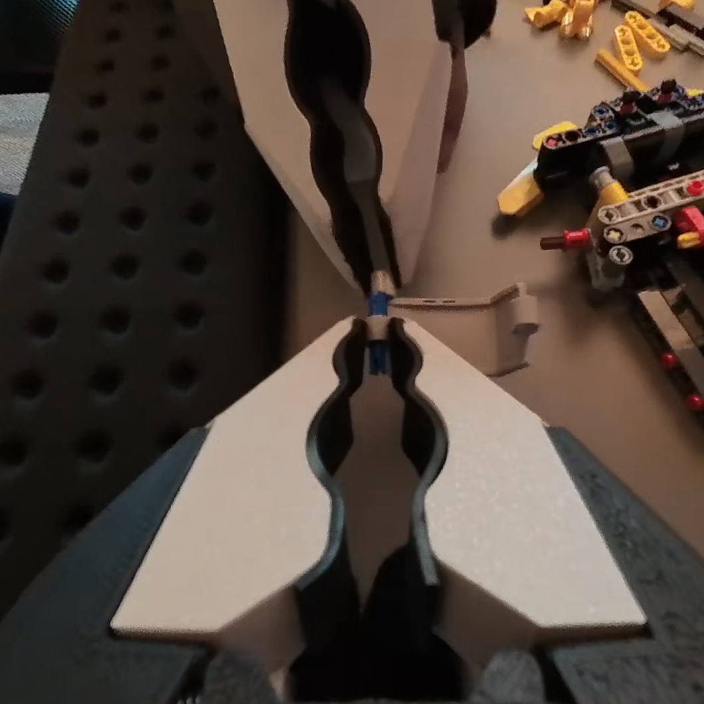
Prompt: Who's closer to the camera, the spot at pixel (285, 275) or the spot at pixel (246, 651)?
Response: the spot at pixel (246, 651)

Prompt: Quick one: depth of the spot at pixel (639, 87) (cm)? A rough figure will do.
Response: 24 centimeters

Prompt: How far is the spot at pixel (285, 275) away from the spot at pixel (701, 96) (cm)? A rough figure will do.
Response: 17 centimeters

Prompt: Guess how far the spot at pixel (91, 259) is from the lens. Give it in cm. A rough figure will do.
Response: 19 centimeters

Prompt: I need the depth offset of the spot at pixel (701, 96) relative to the spot at pixel (495, 620), please. Give it in cm. A rough figure will do.
Response: 14 centimeters

Prompt: How far away does the spot at pixel (485, 258) sit from the point where this was shot (cm)? A rough figure will do.
Response: 20 centimeters

